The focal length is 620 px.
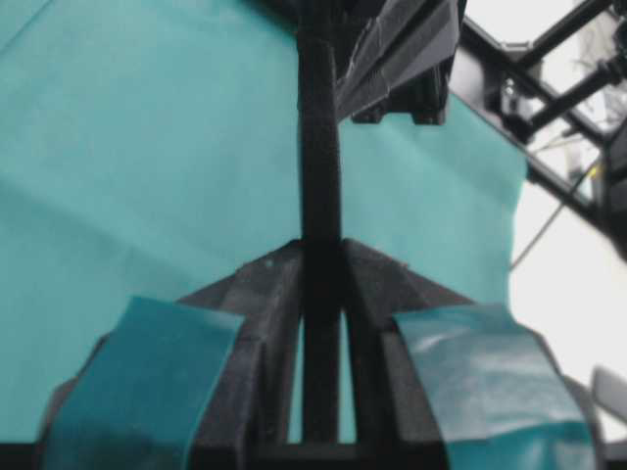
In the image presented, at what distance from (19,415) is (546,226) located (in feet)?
1.889

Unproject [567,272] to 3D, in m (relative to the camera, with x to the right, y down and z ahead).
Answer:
(0.301, 0.047, 0.708)

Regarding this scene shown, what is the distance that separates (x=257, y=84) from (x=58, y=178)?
8.38 inches

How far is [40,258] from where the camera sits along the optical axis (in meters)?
0.367

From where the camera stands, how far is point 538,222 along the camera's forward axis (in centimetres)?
72.3

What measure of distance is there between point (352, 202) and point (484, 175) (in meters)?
0.218

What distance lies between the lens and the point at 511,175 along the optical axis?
0.730 metres

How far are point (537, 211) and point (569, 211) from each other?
7.7 cm

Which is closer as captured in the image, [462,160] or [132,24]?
[132,24]

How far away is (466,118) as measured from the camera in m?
0.730

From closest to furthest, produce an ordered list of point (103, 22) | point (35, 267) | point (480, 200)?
point (35, 267), point (103, 22), point (480, 200)

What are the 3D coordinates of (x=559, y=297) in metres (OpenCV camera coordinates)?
(0.279, 0.072, 0.676)

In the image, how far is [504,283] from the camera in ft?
2.044

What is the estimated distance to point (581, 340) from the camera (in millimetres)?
660

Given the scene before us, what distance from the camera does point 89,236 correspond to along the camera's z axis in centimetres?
39.2

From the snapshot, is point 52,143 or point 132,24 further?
point 132,24

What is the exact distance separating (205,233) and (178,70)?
0.148 metres

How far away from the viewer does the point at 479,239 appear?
633 mm

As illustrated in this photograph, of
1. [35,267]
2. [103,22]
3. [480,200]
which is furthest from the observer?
[480,200]

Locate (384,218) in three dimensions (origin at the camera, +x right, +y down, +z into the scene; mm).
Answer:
(73, -11, 562)

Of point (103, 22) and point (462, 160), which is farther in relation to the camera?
point (462, 160)

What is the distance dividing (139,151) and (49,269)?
11.6cm

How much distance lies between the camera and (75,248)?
38.3 cm
